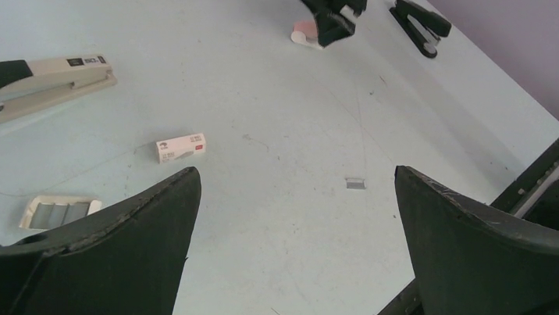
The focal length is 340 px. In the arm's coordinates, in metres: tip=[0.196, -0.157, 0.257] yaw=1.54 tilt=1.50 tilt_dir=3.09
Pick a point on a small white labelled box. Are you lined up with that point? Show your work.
Small white labelled box: at (176, 148)
Spot straight below the gripper: (234, 285)
Error right in the image ≈ -0.085 m
Error up in the image ≈ 0.136 m
Image right, in the arm's axes = (cos(yaw), sin(yaw)) = (cos(1.54), sin(1.54)) = (0.031, 1.000)
Image up, in the arm's axes = (-sin(yaw), cos(yaw)) = (-1.000, 0.031)
Move = error right * image right + error up * image up = -0.085 * (0.031, 1.000) + 0.136 * (-1.000, 0.031) = (-0.139, -0.081) m
New position = tip + move = (0.196, -0.157) + (-0.139, -0.081) = (0.057, -0.238) m
Distance to move = sqrt((-0.139)^2 + (-0.081)^2) = 0.161 m
Lined up (within 0.02 m)? 0.161 >= 0.02, so no
